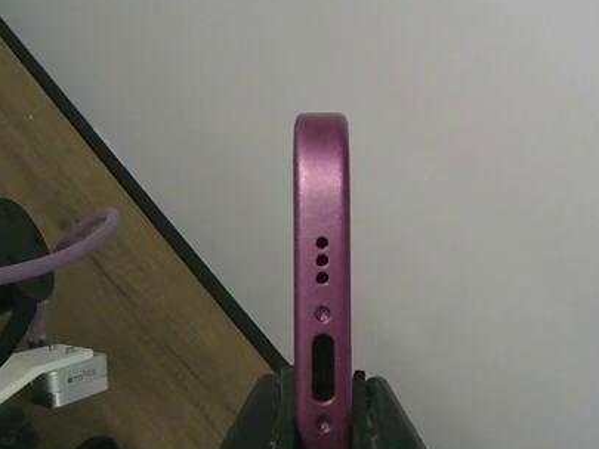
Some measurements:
- Compute the depth of the spot at pixel (358, 381) in camera coordinates. No need to be exact.
- ~3 inches
- Locate a bare purple phone and estimate the distance from the camera (inches).
- (320, 234), 3 inches
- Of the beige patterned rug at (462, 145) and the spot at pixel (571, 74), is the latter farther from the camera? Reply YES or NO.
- no beige patterned rug visible
